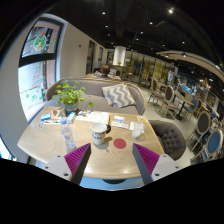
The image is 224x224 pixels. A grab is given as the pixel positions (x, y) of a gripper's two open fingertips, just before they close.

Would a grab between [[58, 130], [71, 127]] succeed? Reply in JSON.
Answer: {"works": false, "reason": "misses"}

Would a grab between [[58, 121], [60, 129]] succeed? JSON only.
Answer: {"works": false, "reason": "slips"}

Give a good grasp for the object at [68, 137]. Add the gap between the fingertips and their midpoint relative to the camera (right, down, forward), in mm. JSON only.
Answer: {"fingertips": [[58, 125], [70, 123]], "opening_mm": 68, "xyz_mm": [-238, 65, 383]}

